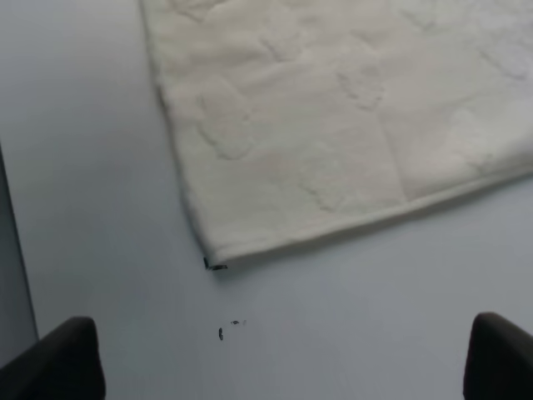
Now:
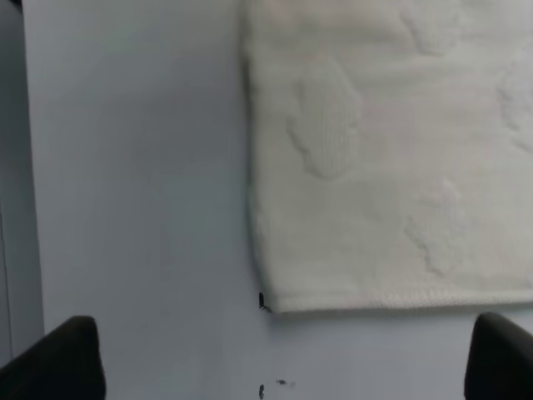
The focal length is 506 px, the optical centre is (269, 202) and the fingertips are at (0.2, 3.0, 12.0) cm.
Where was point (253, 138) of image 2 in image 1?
[175, 142]
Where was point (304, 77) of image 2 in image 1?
[203, 92]
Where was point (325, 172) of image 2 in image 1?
[232, 155]
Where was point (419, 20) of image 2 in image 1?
[272, 39]
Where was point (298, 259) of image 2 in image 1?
[225, 219]
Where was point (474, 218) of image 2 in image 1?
[345, 165]
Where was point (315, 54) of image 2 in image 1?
[207, 75]
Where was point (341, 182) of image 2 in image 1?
[245, 160]
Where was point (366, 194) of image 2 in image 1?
[264, 164]
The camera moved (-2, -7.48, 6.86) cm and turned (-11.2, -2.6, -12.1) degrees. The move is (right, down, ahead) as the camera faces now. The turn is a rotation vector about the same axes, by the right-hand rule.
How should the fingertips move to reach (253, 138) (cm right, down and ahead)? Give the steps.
In image 1: (175, 142)
Lens distortion: small
Without the rotation = (175, 142) rotated by (11.2, 2.6, 12.1) degrees = (221, 22)
Shift in y = 22 - 138 = -116 px
Pixels from centre = 22 - 202 = -180 px
Depth = (focal length * move down - pixels from centre * move ahead) / shift = (506 * (-7.48) - (-180) * 6.86) / (-116) = (-3784.88 - (-1234.8)) / (-116) = -2550.08 / (-116) = 22.0 cm
Right of the camera = (x - centre x) * depth / focal length = (253 - 269) * 22.0 / 506 = -0.7 cm
Down from the camera = (y - centre y) * depth / focal length = (138 - 202) * 22.0 / 506 = -2.8 cm
Offset = (right, down, depth) - fingertips = (-0.7, -2.8, 22.0) - (0.2, 3.0, 12.0) = (-0.9, -5.8, 10.0) cm
If I closed now, would that point be between the fingertips? no
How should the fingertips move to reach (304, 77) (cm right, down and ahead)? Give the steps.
In image 1: (203, 92)
Lens distortion: small
Without the rotation = (203, 92) rotated by (11.2, 2.6, 12.1) degrees = (259, -26)
Shift in y = -26 - 77 = -103 px
Pixels from centre = -26 - 202 = -228 px
Depth = (focal length * move down - pixels from centre * move ahead) / shift = (506 * (-7.48) - (-228) * 6.86) / (-103) = (-3784.88 - (-1564.08)) / (-103) = -2220.8 / (-103) = 21.6 cm
Right of the camera = (x - centre x) * depth / focal length = (304 - 269) * 21.6 / 506 = 1.5 cm
Down from the camera = (y - centre y) * depth / focal length = (77 - 202) * 21.6 / 506 = -5.3 cm
Offset = (right, down, depth) - fingertips = (1.5, -5.3, 21.6) - (0.2, 3.0, 12.0) = (1.3, -8.3, 9.6) cm
If I closed now, would that point be between the fingertips? no
